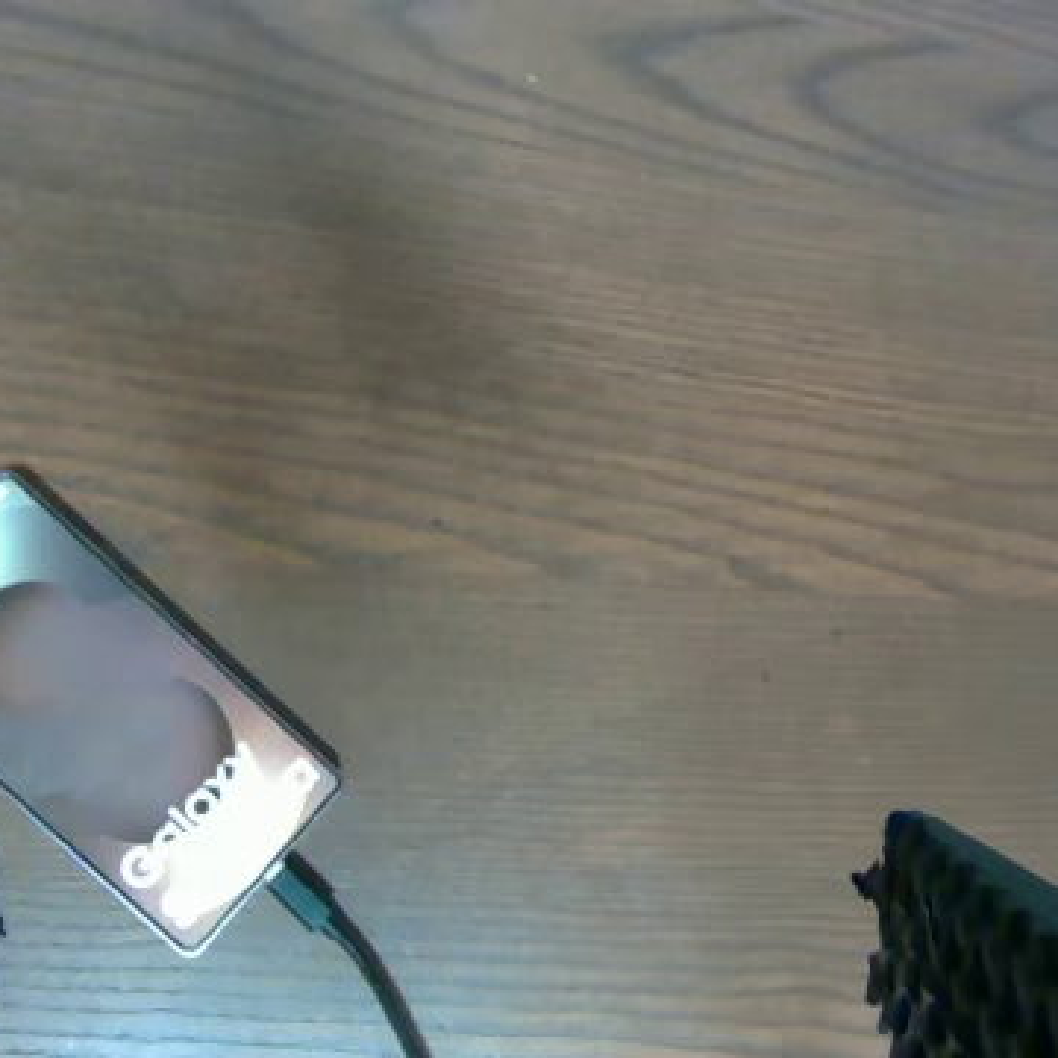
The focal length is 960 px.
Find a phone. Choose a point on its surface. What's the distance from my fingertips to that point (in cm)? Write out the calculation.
Where the fingertips would meet: pixel (450, 868), depth ≈ 9.5 cm
Phone: pixel (19, 630), depth ≈ 32.9 cm
Ahead = object depth - fingertip depth = 32.9 - 9.5 = 23.4 cm
Right of the fingertips ≈ -15.2 cm
Down from the fingertips ≈ 0.1 cm
Distance = sqrt(ahead^2 + right^2 + down^2) = sqrt(23.4^2 + (-15.2)^2 + 0.1^2) = 27.9 cm
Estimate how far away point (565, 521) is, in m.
0.389
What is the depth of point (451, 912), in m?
0.346
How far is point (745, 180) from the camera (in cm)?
44.4
